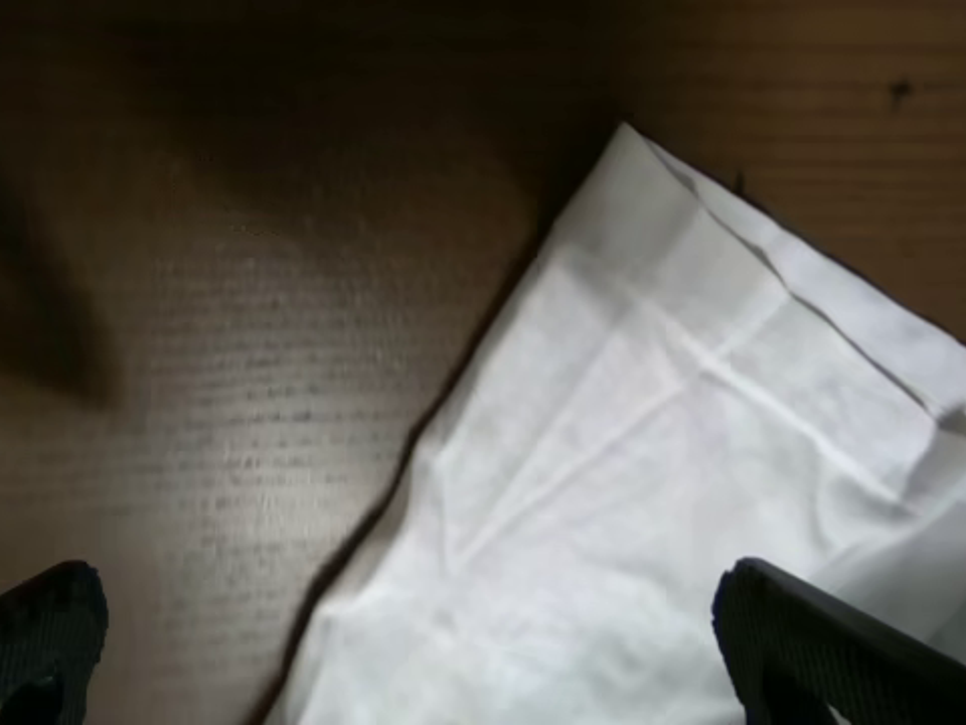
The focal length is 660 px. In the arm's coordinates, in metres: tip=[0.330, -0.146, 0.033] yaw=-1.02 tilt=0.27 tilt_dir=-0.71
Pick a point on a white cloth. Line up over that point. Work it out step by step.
White cloth: at (711, 411)
Going straight down, the gripper lands at: (355, 452)
Offset right in the image ≈ 0.081 m
Offset up in the image ≈ 0.002 m
Image right, in the arm's axes = (cos(yaw), sin(yaw)) = (cos(-1.02), sin(-1.02)) = (0.523, -0.852)
Image up, in the arm's axes = (-sin(yaw), cos(yaw)) = (0.852, 0.523)
Move = offset right × image right + offset up × image up = 0.081 × (0.523, -0.852) + 0.002 × (0.852, 0.523) = (0.044, -0.068) m
Goal = tip + move = (0.330, -0.146) + (0.044, -0.068) = (0.374, -0.214) m
Length of the move = √(0.044² + (-0.068)²) = 0.081 m
Lined up before moving (within 0.02 m)? 0.081 ≥ 0.02, so no
